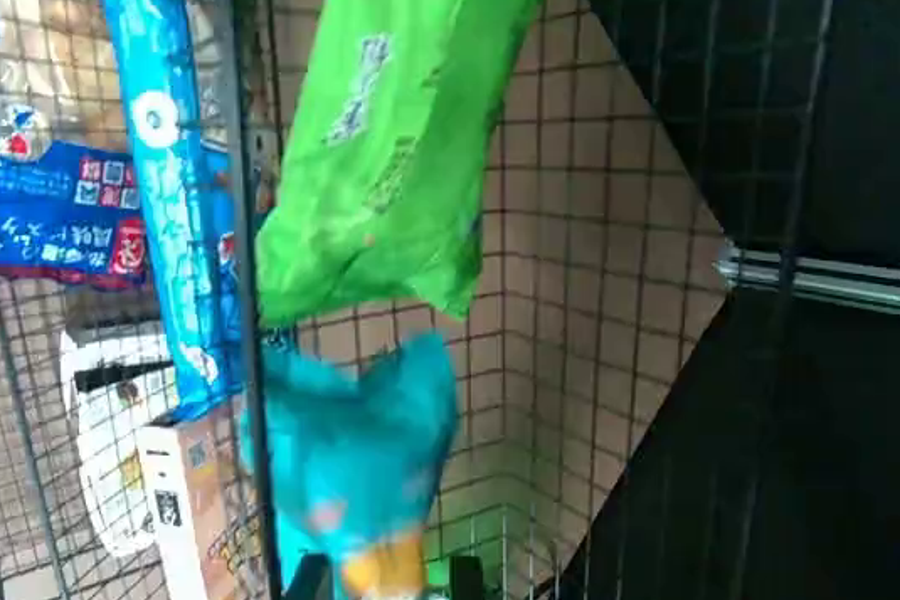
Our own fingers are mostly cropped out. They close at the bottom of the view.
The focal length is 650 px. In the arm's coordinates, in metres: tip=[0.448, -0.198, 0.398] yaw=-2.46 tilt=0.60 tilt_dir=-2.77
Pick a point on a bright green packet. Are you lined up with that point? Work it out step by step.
Bright green packet: at (423, 27)
Where the gripper would land, going straight down: (385, 575)
Gap right in the image ≈ 0.013 m
Gap up in the image ≈ 0.124 m
Image right, in the arm's axes = (cos(yaw), sin(yaw)) = (cos(-2.46), sin(-2.46)) = (-0.777, -0.630)
Image up, in the arm's axes = (-sin(yaw), cos(yaw)) = (0.630, -0.777)
Move = gap right · image right + gap up · image up = 0.013 · (-0.777, -0.630) + 0.124 · (0.630, -0.777) = (0.068, -0.105) m
New position = tip + move = (0.448, -0.198) + (0.068, -0.105) = (0.516, -0.303) m
Length of the move = √(0.068² + (-0.105)²) = 0.125 m
Lined up (within 0.02 m)? 0.125 ≥ 0.02, so no
